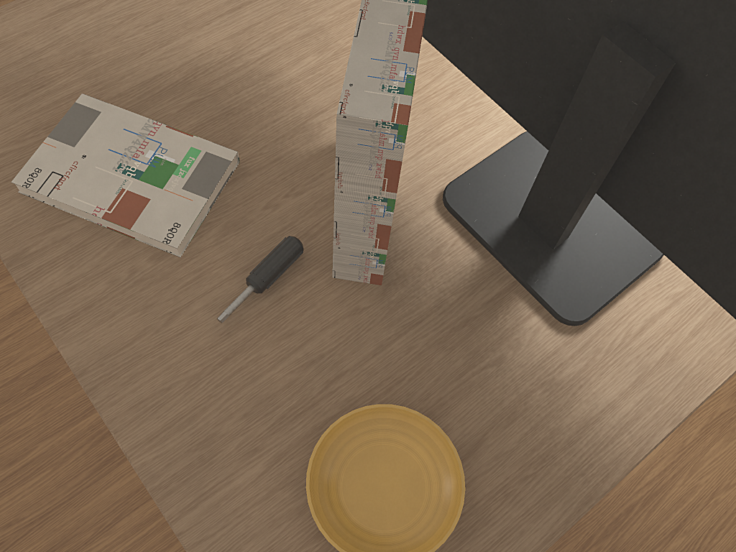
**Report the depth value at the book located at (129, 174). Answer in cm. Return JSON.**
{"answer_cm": 77.8}

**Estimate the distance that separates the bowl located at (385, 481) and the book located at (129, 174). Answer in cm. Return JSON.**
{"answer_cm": 43.3}

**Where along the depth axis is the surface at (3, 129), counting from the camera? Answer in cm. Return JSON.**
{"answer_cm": 82.1}

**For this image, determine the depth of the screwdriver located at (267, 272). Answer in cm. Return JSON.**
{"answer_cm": 72.9}

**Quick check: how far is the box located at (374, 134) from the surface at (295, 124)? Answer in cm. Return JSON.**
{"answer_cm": 33.7}

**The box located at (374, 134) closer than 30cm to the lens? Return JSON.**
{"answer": false}

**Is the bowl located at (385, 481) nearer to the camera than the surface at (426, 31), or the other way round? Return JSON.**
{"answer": "bowl located at (385, 481)"}

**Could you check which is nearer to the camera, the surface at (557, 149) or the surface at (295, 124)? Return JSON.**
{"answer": "surface at (557, 149)"}

